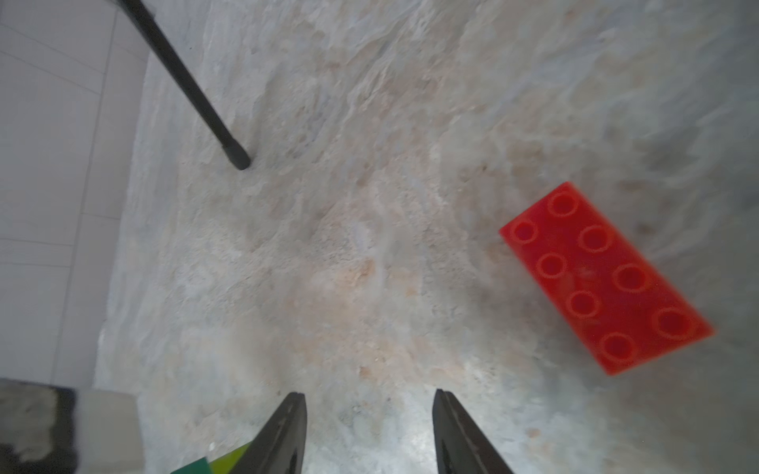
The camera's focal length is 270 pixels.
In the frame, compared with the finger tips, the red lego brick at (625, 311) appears higher.
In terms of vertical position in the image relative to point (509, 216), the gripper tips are further down.
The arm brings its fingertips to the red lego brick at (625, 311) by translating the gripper 91 mm right, 28 mm up and 14 mm forward.
